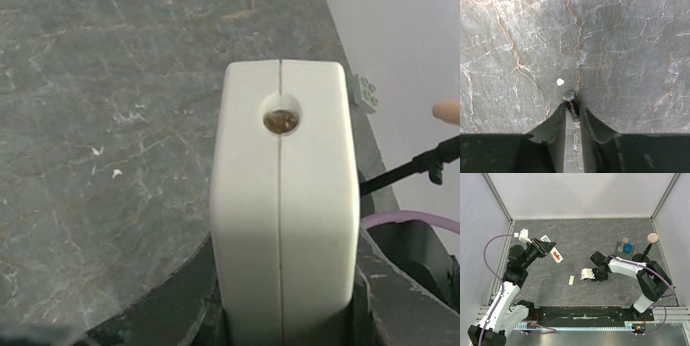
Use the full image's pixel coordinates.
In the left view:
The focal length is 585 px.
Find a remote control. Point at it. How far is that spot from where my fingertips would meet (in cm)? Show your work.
Where the fingertips would meet: pixel (289, 226), depth: about 14.9 cm
Remote control: pixel (284, 182), depth: about 8.1 cm
Ahead = object depth - fingertip depth = 8.1 - 14.9 = -6.8 cm
Right of the fingertips: about 0.0 cm
Down from the fingertips: about -1.5 cm
Total distance = sqrt(ahead^2 + right^2 + down^2) = sqrt((-6.8)^2 + 0.0^2 + (-1.5)^2) = 7.0 cm
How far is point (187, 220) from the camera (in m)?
0.539
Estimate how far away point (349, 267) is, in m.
0.085
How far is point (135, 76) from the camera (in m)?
0.552
